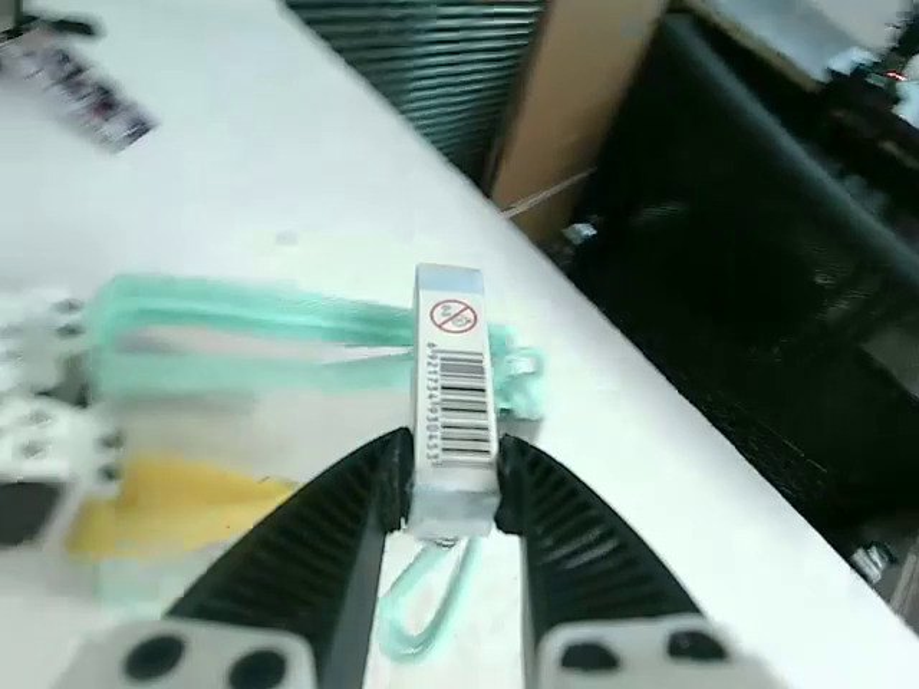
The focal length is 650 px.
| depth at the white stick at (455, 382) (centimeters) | 15 |
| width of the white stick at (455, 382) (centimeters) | 2 |
